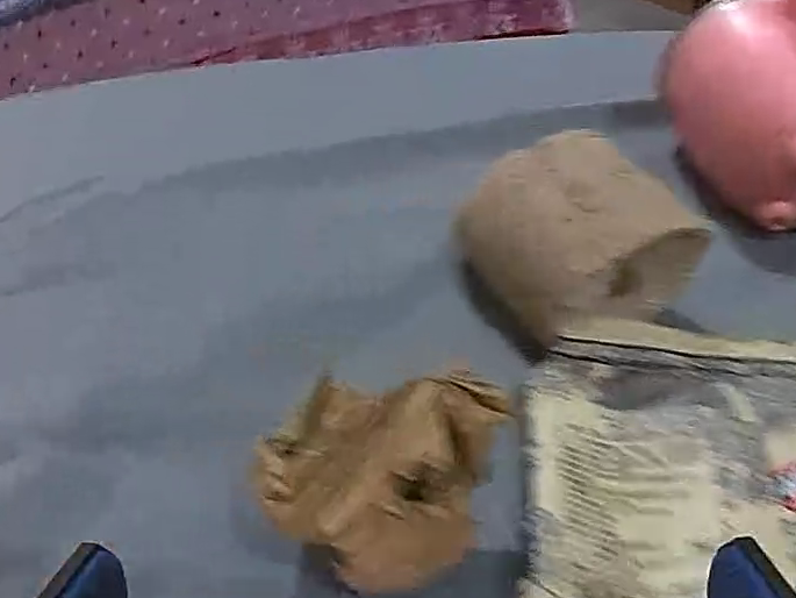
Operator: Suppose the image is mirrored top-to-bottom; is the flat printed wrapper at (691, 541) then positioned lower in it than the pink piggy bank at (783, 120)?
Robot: no
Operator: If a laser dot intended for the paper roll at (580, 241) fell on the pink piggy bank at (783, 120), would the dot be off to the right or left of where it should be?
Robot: right
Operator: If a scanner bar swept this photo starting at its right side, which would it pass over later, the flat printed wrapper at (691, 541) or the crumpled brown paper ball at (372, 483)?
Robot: the crumpled brown paper ball
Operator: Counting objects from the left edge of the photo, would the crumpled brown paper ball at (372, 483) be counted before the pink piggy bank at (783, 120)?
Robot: yes
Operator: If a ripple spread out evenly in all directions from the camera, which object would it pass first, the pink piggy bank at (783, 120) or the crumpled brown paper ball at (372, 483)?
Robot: the crumpled brown paper ball
